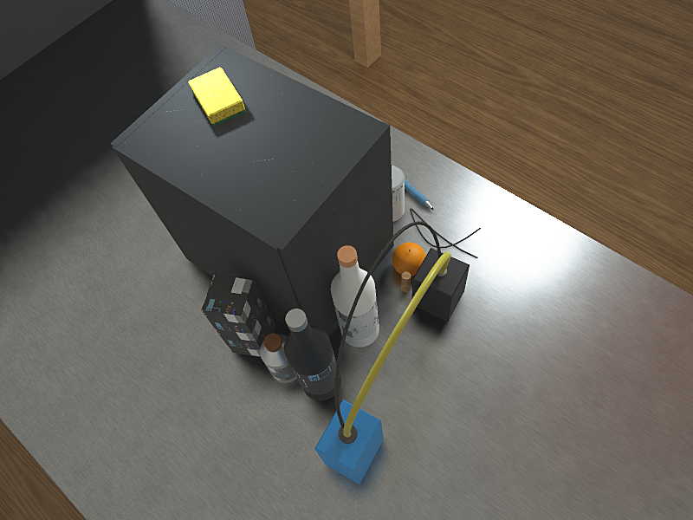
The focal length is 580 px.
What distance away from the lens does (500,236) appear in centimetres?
122.1

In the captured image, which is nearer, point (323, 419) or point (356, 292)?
point (356, 292)

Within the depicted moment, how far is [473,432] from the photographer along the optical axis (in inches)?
40.56

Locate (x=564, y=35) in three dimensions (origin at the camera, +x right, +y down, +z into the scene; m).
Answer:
(0.950, -0.976, 2.516)

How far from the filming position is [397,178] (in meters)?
1.17

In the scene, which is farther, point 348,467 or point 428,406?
point 428,406

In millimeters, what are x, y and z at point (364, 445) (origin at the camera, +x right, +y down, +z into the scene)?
(28, 289, 901)

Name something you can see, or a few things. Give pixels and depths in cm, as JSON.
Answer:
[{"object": "sponge", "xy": [216, 96], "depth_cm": 93.4}, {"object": "bottle", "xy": [310, 356], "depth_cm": 90.6}]

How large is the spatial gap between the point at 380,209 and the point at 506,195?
1.185ft

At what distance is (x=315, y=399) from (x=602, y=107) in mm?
1850

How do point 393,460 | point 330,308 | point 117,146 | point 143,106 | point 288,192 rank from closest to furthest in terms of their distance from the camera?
point 288,192
point 117,146
point 393,460
point 330,308
point 143,106

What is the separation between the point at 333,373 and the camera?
3.296 feet

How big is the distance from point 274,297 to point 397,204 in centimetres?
34.1

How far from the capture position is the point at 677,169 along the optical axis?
2.13 meters

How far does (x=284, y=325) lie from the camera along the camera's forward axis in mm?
1164

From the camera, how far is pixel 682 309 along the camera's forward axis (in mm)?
1108

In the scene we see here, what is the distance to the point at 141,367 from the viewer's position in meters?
1.15

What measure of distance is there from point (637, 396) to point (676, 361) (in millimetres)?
105
